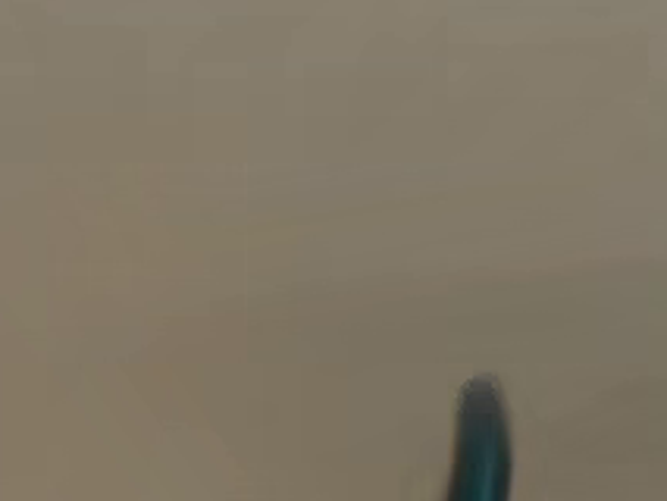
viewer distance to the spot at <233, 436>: 53.9 cm
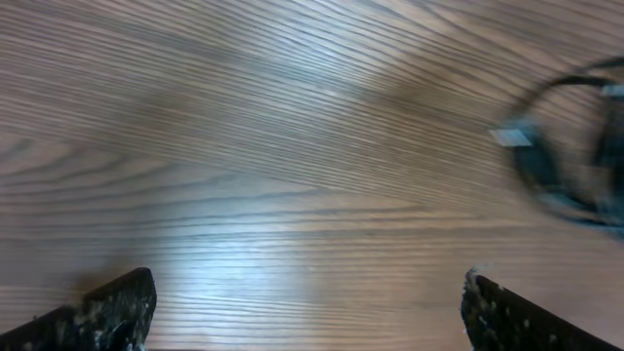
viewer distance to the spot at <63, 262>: 24.9 cm
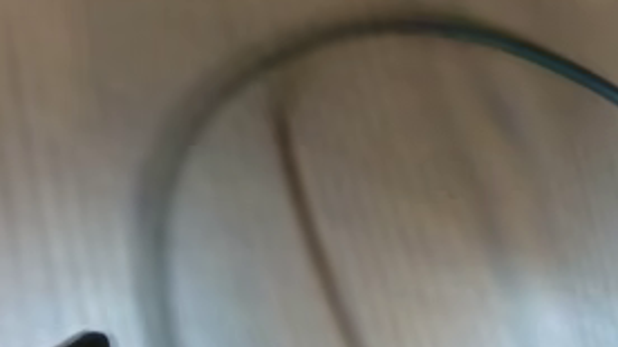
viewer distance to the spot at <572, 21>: 19.8 cm
